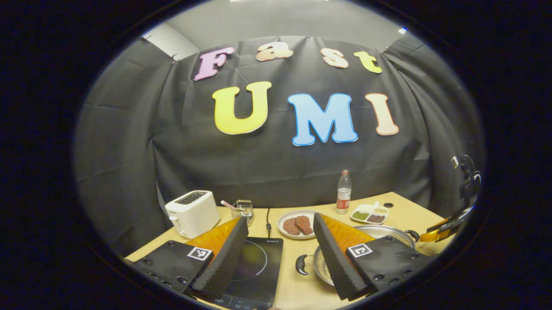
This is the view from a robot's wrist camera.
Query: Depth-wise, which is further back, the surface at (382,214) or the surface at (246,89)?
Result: The surface at (246,89).
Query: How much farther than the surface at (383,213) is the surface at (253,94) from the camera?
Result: 27.0 centimeters.
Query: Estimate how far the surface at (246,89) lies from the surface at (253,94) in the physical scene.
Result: 6.5 centimeters.
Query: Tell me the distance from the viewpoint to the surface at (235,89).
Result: 68.1 centimeters.
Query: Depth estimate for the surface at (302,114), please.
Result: 67.0 centimeters.
